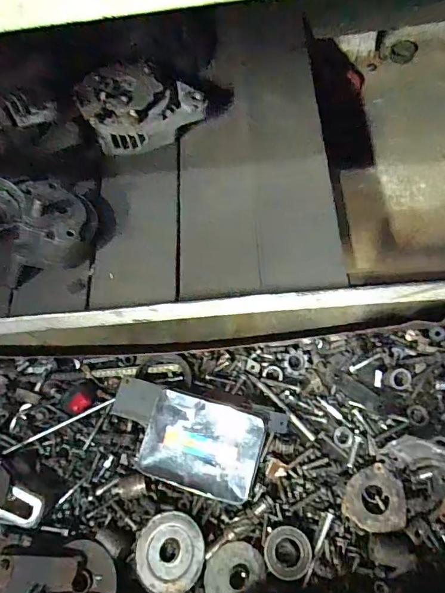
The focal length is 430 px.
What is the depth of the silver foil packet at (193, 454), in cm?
47.1
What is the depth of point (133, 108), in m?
0.492
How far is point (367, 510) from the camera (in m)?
0.438
